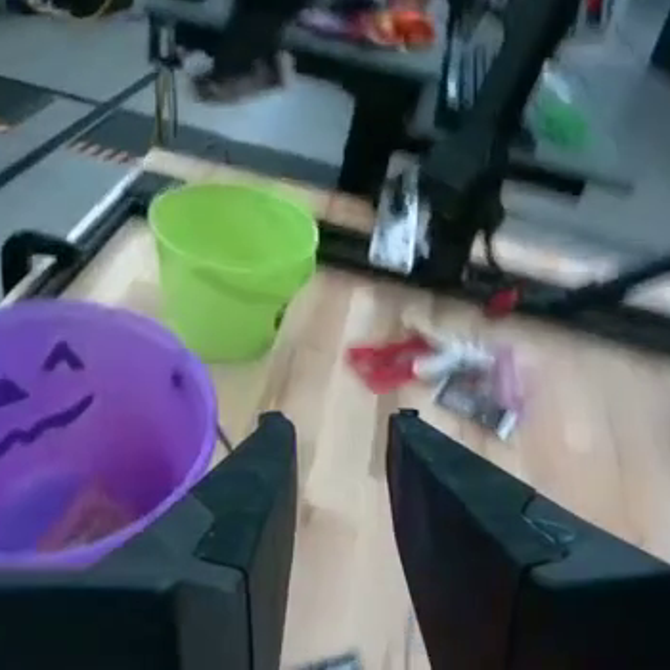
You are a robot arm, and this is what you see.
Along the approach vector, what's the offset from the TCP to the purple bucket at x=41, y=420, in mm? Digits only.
281

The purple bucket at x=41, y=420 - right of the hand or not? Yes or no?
no

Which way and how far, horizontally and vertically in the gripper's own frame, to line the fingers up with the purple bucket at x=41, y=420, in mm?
left: 180; down: 147

